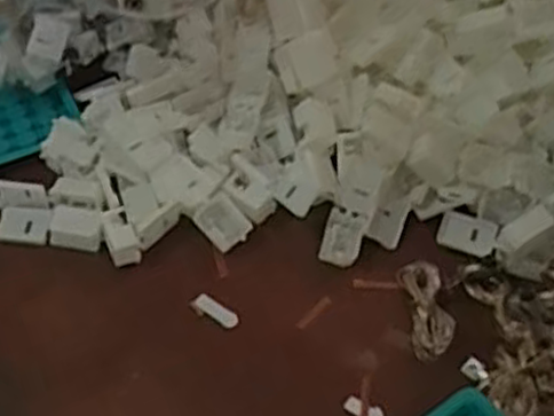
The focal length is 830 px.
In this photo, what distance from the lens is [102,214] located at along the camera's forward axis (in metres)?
0.413

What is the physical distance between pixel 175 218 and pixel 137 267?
32 millimetres

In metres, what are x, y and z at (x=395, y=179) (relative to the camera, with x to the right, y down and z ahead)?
(0.061, -0.015, 0.435)

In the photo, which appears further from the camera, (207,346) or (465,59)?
(465,59)

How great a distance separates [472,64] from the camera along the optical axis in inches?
17.68

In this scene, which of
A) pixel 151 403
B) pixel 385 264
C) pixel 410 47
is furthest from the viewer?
pixel 410 47

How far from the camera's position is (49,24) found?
0.476 metres

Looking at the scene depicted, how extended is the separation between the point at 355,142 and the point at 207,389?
0.146m

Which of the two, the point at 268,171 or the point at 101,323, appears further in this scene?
the point at 268,171

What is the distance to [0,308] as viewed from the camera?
39.9 centimetres

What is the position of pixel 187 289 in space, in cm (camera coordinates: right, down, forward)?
(-4.4, 4.0, 40.6)

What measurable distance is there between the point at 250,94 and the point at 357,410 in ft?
0.606

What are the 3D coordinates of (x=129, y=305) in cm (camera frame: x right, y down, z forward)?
(-7.2, 4.8, 40.3)

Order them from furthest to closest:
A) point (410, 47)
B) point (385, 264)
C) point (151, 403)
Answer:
point (410, 47)
point (385, 264)
point (151, 403)

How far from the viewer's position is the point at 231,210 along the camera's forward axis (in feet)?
1.389

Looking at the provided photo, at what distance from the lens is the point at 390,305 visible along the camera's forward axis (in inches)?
15.86

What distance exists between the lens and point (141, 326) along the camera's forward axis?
39.5cm

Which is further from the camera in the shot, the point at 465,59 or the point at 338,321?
the point at 465,59

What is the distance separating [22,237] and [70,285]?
0.126 feet

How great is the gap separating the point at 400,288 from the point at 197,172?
0.118 meters

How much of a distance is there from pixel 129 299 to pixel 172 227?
4.6 cm

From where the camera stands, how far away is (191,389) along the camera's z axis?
380mm

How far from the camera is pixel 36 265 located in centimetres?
41.7
